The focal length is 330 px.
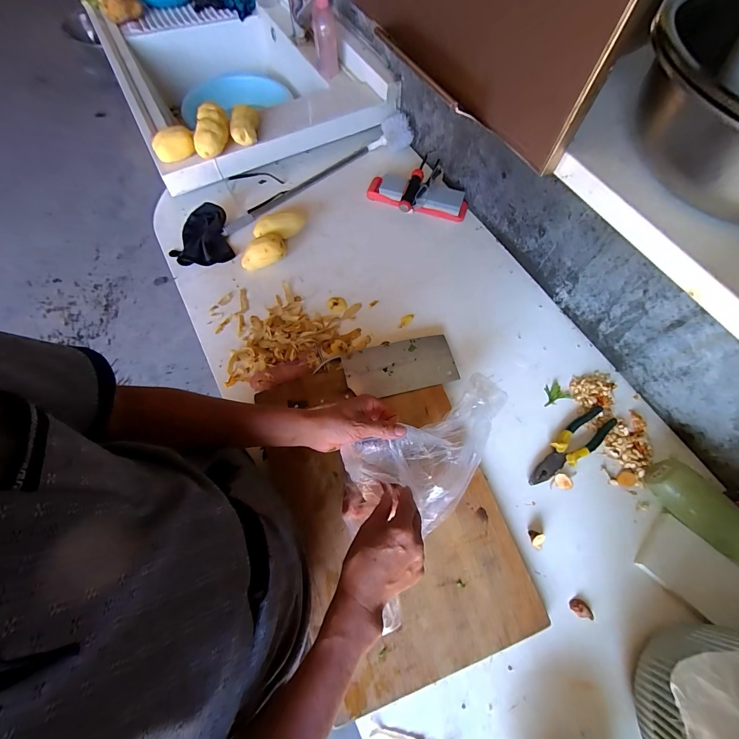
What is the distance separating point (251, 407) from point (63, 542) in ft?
0.830

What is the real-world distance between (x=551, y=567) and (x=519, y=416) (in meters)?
0.244

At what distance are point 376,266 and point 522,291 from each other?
324mm

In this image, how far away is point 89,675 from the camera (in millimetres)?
183

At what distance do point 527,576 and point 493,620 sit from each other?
8.1cm

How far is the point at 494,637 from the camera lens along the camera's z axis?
0.467m

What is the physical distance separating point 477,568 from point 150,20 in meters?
1.717

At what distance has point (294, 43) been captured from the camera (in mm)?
1007

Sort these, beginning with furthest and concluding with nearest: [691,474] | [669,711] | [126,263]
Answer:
[126,263], [691,474], [669,711]

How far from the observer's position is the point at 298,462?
549 millimetres

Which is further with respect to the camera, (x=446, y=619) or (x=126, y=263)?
(x=126, y=263)

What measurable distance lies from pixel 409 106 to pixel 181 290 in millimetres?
714

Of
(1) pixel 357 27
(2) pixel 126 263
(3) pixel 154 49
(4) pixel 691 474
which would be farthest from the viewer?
(2) pixel 126 263

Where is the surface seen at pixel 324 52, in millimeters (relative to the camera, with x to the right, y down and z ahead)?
(-123, -868, 902)

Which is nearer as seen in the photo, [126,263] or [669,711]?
[669,711]

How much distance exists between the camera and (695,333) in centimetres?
49.9

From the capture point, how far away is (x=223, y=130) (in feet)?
2.386

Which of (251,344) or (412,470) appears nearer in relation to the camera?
(412,470)

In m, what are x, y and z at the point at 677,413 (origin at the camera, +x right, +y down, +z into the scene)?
(0.547, 0.078, 0.584)

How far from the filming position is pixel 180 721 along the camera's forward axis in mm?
216

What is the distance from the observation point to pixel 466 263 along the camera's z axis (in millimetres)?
736

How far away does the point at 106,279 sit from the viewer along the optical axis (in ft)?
5.655

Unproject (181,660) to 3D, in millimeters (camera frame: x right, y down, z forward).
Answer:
(-131, 202, 229)
